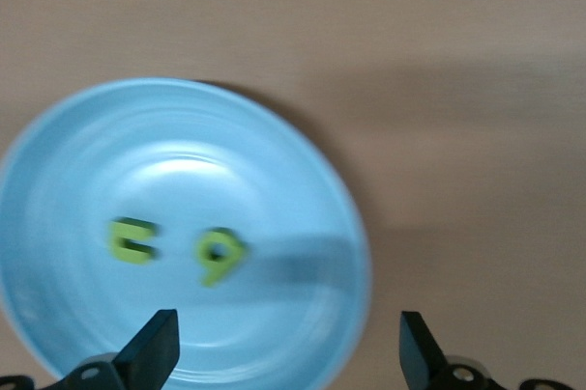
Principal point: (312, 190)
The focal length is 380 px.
Report the 3D vector pointing from the gripper's fingertips to the small green letter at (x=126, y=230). Axes: x right, y down, z forward. Units: mm.
(-92, -40, 41)
